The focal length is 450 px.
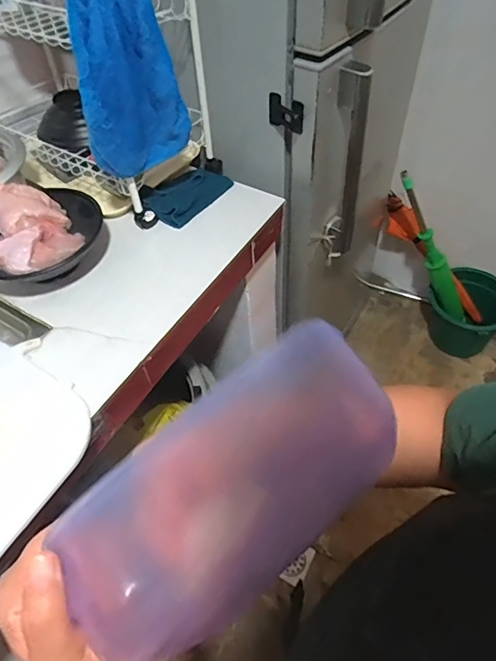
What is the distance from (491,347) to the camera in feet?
4.95

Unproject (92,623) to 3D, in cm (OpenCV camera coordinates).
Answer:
(-7.0, 13.2, 23.0)

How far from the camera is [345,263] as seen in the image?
5.577 feet

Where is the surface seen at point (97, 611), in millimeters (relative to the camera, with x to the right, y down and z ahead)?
(-69, 129, 233)

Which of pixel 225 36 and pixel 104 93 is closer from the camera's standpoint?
pixel 104 93

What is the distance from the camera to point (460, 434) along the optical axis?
1.187ft

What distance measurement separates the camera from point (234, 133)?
0.77 metres

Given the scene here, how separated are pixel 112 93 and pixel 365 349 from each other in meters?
1.27

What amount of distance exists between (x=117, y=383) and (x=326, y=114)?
0.54m

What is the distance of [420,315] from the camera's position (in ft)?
5.31

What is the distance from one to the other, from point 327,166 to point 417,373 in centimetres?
95.8

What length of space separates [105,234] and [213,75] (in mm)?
317

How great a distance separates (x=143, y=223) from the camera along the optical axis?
74.0cm

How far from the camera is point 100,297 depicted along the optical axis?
0.68 meters

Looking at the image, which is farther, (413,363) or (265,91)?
(413,363)

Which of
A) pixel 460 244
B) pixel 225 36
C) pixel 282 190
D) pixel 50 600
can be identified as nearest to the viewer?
pixel 50 600

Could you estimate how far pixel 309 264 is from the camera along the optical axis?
3.224 ft

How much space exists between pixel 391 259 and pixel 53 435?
4.508ft

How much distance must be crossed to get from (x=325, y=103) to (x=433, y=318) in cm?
111.8

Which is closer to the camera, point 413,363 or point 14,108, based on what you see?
point 14,108

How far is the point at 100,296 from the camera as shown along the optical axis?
2.239 ft

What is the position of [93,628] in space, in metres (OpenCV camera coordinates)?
(-0.070, 0.133, 0.229)

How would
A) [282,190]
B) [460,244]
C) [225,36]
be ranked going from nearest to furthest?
[225,36] → [282,190] → [460,244]
